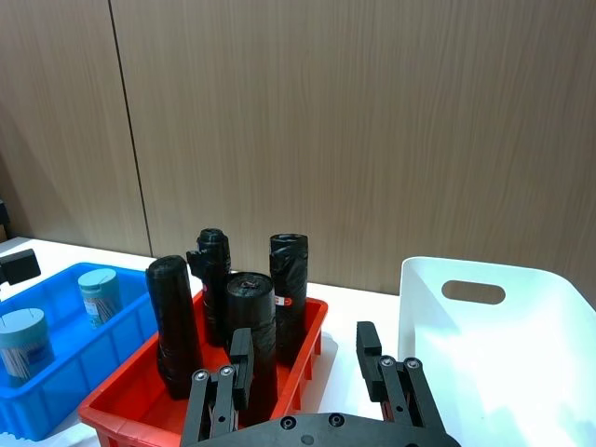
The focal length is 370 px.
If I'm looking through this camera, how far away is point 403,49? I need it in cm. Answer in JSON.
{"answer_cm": 49.2}

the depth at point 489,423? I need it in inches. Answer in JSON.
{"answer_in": 15.0}

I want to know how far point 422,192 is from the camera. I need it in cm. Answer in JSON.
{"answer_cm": 54.7}

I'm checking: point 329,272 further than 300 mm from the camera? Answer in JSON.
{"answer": true}

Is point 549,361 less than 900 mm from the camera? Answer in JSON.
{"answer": true}

